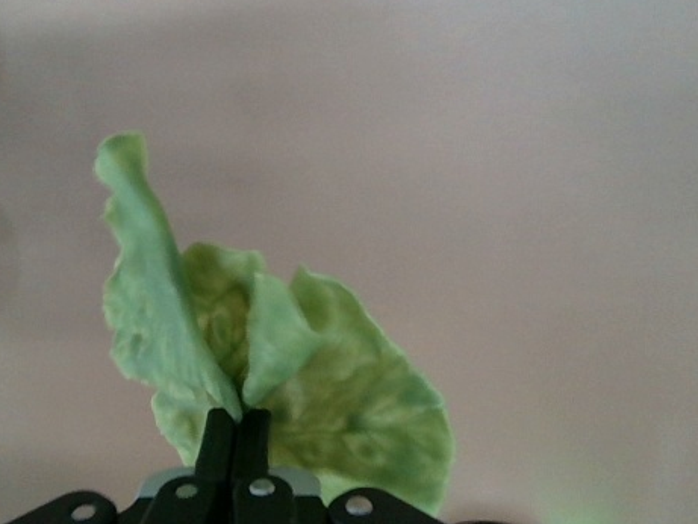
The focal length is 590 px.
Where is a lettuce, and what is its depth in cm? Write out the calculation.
Position in the image: (274, 358)
Opposite edges: (115, 264), (439, 501)
Size in the image = √((439 - 115)² + (501 - 264)²) = 401 px
Physical size ≈ 10.6 cm
Depth = focal length × physical size / size in the image = 590 × 10.6 / 401 = 15.6 cm
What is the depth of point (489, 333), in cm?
52.1
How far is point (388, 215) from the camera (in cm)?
48.6
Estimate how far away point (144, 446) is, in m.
0.64
